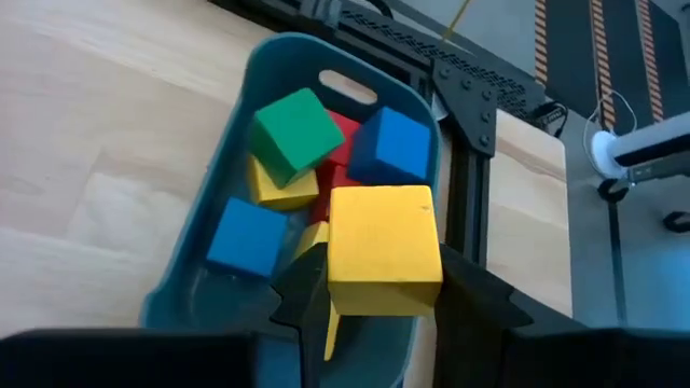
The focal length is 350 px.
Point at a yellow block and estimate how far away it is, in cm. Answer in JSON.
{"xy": [384, 254], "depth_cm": 9.1}
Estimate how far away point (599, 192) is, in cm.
176.6
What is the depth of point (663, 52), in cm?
254.7
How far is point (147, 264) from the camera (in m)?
0.166
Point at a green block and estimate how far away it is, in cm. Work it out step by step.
Position in the image: (295, 130)
Opposite edges: (258, 158), (325, 112)
Size in pixels = √((325 - 258)² + (158 - 112)²) = 81 px
Real size ≈ 3.7 cm
Depth = focal length × real size / size in pixels = 350 × 3.7 / 81 = 16.0 cm
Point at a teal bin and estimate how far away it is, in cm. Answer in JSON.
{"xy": [202, 301], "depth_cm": 16.5}
